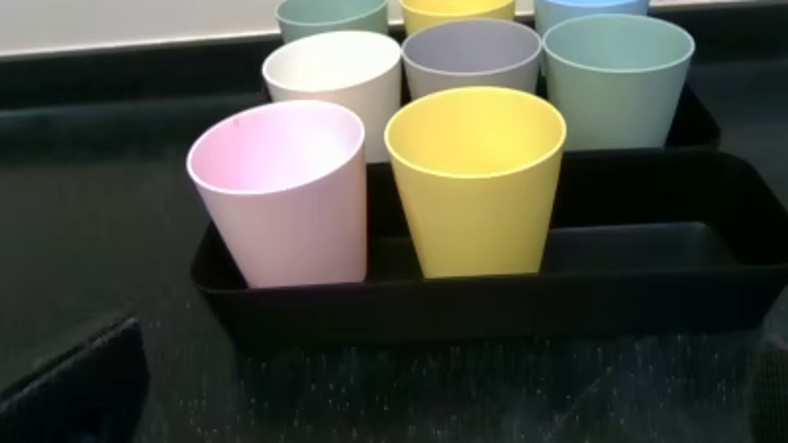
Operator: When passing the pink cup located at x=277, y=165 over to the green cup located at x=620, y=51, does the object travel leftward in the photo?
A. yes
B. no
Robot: B
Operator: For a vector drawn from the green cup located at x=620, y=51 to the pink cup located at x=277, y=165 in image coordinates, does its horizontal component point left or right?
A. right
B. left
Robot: B
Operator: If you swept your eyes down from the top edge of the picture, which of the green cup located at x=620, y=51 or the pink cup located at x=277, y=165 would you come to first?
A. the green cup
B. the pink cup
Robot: A
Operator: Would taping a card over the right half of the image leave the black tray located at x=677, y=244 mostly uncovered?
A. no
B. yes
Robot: A
